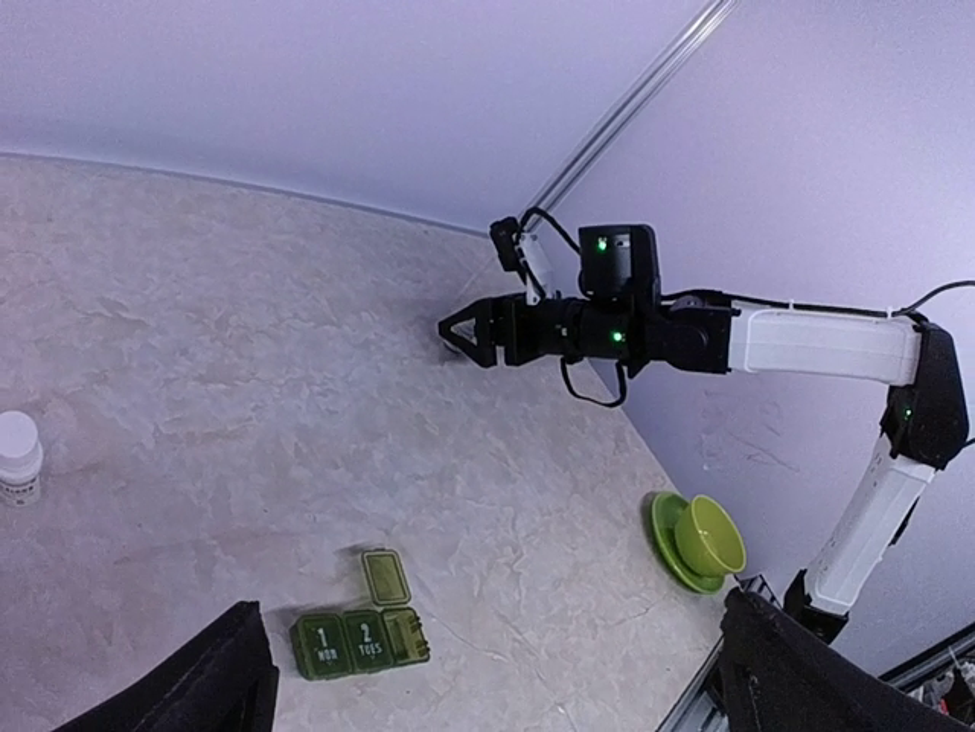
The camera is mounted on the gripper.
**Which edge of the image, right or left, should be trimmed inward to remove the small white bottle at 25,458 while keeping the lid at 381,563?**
left

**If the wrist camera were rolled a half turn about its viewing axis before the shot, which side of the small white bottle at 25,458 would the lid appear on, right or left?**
left

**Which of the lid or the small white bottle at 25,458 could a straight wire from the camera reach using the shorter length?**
the small white bottle

